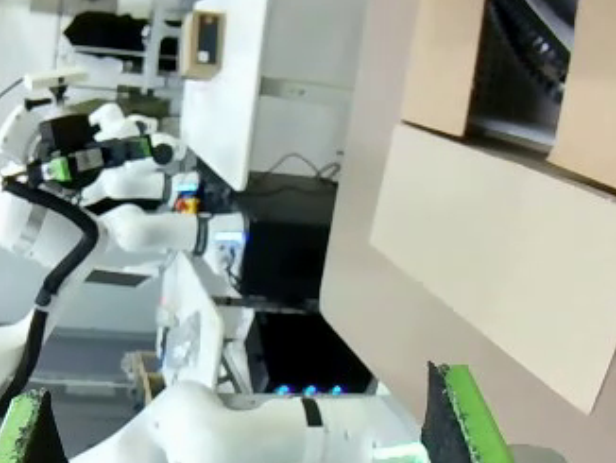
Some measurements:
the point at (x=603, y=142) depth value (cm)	38
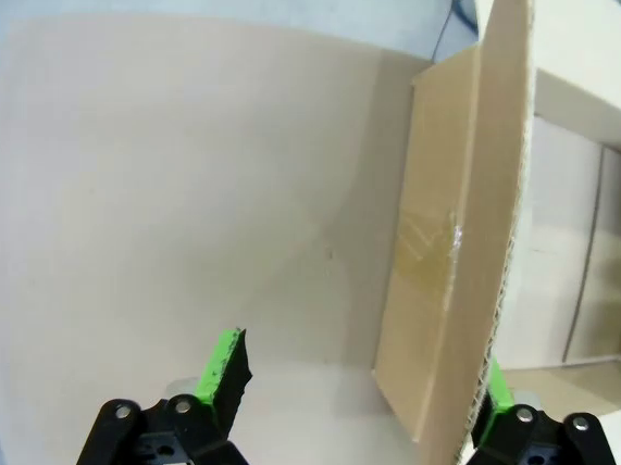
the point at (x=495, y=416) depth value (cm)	10
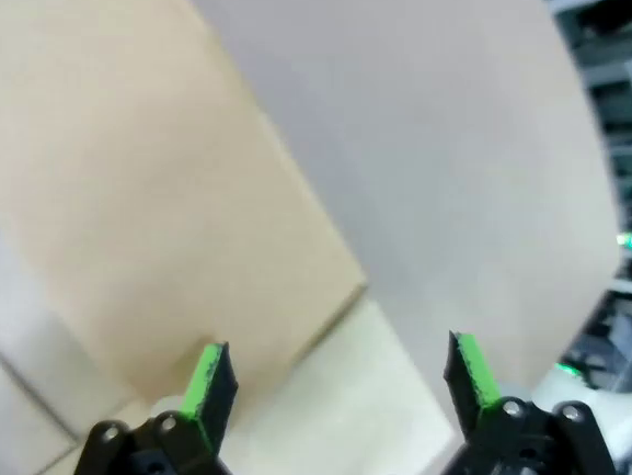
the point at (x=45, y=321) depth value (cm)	23
